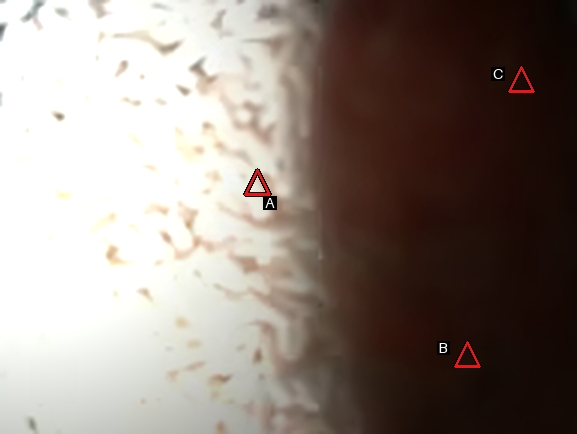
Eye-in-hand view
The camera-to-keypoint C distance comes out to 8.1 cm.
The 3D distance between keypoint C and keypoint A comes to 4.2 cm.
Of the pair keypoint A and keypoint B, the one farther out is keypoint A.
